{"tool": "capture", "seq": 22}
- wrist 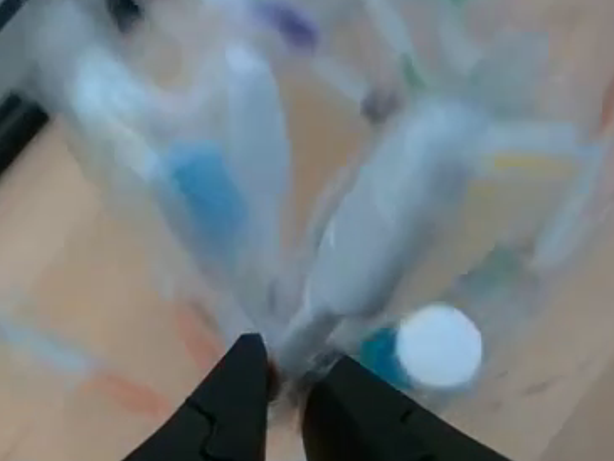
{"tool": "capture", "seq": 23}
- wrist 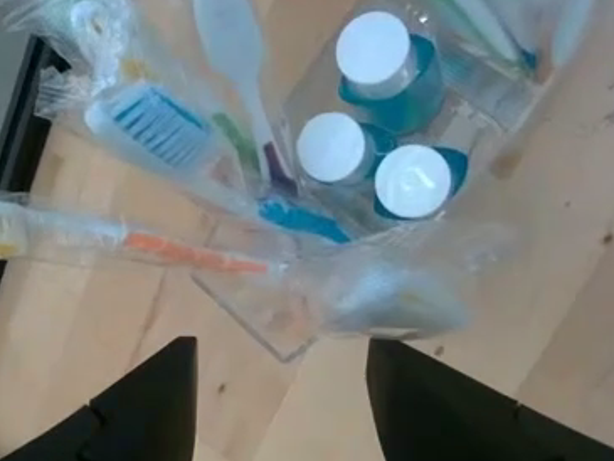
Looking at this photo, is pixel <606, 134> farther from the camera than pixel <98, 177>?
Nope.

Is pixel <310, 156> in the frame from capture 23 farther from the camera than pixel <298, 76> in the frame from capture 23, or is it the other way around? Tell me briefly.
Pixel <298, 76> in the frame from capture 23.

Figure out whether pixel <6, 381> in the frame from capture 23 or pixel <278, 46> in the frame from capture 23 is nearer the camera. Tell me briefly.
Looks like pixel <278, 46> in the frame from capture 23.

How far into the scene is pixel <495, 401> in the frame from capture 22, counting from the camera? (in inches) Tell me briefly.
9.3 inches from the camera.

